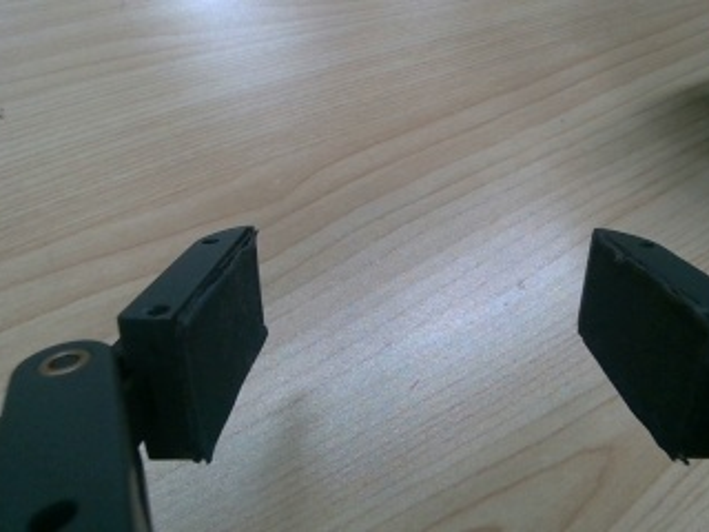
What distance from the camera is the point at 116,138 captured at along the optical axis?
188mm

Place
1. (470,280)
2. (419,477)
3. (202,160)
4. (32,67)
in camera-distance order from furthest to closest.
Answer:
1. (32,67)
2. (202,160)
3. (470,280)
4. (419,477)

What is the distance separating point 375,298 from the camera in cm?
15.4

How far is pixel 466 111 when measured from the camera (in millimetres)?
198

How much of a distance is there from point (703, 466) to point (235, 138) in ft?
0.618

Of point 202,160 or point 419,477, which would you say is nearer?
point 419,477

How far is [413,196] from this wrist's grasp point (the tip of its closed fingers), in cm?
7.1

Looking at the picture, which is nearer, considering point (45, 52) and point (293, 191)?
point (293, 191)

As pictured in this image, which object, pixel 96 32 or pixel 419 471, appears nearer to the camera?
pixel 419 471

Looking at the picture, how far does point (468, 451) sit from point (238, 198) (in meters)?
0.113

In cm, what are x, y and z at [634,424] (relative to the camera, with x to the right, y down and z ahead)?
(8.1, 4.6, 13.3)

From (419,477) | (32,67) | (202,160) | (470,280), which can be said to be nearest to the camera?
(419,477)

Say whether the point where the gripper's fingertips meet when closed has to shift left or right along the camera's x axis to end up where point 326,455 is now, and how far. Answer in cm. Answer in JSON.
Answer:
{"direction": "left", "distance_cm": 2.0}

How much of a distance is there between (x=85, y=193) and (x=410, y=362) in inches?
4.99

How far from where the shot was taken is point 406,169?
0.181 meters

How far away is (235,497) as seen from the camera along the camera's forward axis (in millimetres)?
125

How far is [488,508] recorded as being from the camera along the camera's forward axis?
122 millimetres

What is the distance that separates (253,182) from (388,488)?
11.2 centimetres

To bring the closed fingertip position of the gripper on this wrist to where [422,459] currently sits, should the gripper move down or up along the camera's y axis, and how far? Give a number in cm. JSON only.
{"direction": "down", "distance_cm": 5.7}

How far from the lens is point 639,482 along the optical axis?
0.125 meters

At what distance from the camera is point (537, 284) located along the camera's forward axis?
156 millimetres

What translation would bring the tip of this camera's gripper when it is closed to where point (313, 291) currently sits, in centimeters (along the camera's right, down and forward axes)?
(-2.6, 1.3, 4.8)

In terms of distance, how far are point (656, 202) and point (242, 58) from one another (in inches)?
7.11

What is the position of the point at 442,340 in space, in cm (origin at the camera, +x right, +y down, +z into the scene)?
(2.7, 2.3, 14.6)

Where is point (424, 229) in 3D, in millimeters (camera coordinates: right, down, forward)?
(25, -13, 167)

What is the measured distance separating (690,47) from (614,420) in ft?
0.655

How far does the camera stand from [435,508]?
123 millimetres
